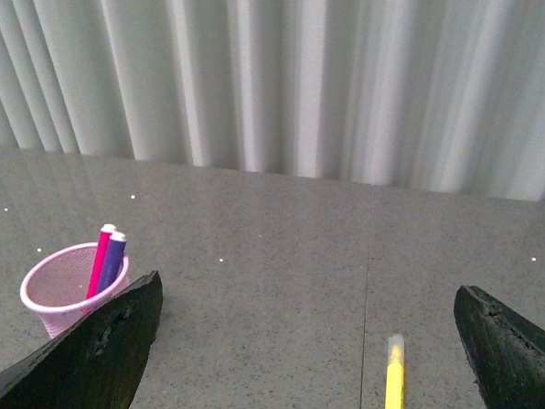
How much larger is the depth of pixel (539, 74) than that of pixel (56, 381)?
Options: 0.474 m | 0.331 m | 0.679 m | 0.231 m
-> 0.474 m
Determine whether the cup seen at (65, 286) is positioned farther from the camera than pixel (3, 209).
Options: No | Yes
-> No
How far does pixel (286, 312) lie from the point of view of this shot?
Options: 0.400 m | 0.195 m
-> 0.400 m
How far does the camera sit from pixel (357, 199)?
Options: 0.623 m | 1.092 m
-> 0.623 m
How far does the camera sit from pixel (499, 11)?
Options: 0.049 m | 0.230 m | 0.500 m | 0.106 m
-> 0.500 m
